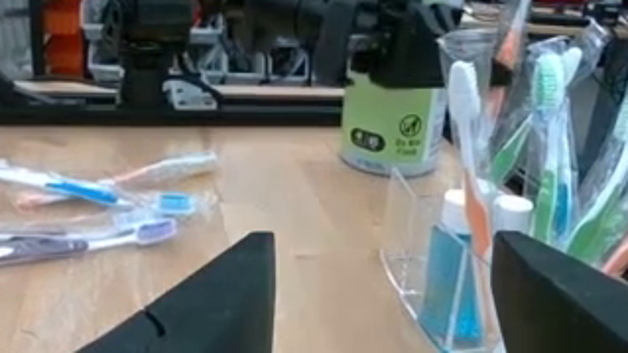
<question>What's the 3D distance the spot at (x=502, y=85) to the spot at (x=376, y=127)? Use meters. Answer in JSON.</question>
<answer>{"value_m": 0.341}</answer>
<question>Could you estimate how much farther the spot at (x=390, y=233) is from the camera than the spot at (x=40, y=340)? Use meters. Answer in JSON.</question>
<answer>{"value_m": 0.156}</answer>
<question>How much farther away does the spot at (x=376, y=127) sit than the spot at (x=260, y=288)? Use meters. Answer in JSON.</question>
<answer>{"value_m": 0.551}</answer>
